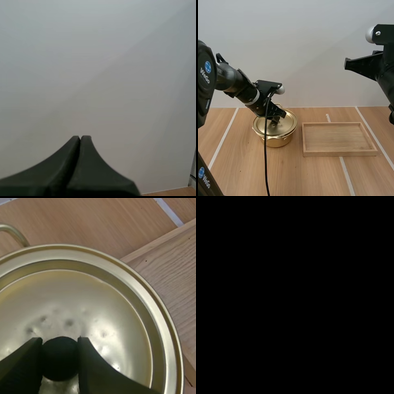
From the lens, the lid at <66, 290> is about 5.7in away.
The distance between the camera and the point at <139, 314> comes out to 6.1in.
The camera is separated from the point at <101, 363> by 3.3in.
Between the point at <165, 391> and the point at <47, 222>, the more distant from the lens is the point at <47, 222>.
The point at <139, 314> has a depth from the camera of 6.1in.
